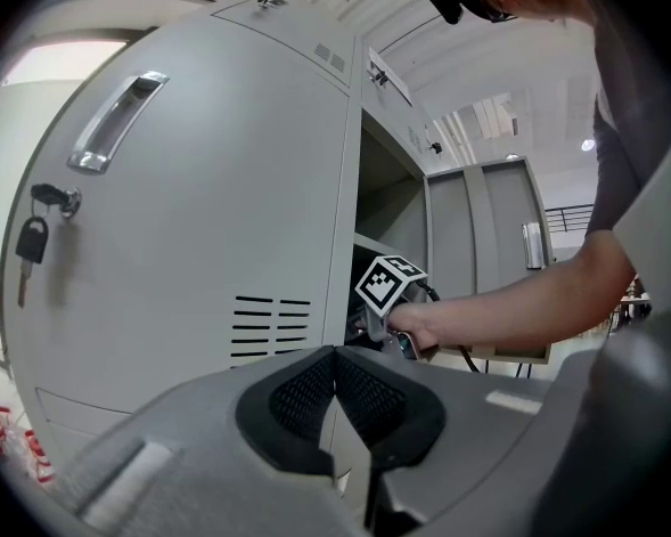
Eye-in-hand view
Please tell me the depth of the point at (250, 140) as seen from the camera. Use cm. ~12.0 centimeters
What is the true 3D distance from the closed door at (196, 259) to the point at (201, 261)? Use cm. ~0.4 centimeters
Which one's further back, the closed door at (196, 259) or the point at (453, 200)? the point at (453, 200)
